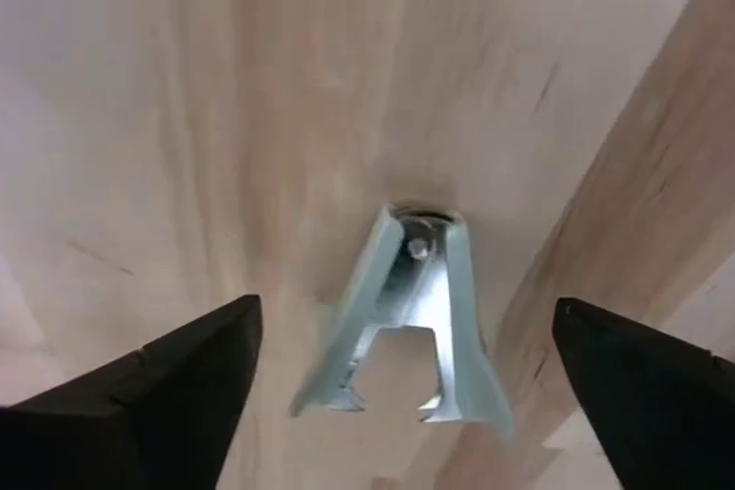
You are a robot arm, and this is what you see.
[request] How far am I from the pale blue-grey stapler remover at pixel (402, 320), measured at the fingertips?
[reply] Roughly 11 millimeters.
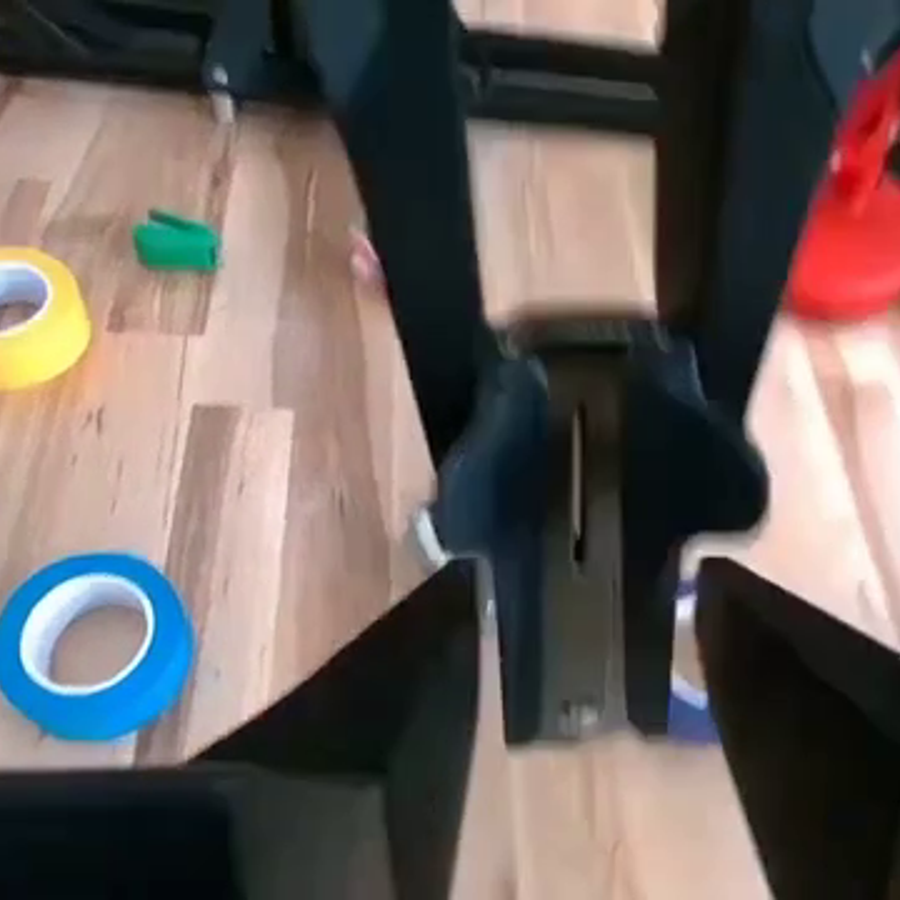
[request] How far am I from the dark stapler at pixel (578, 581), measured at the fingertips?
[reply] Roughly 18 millimeters.
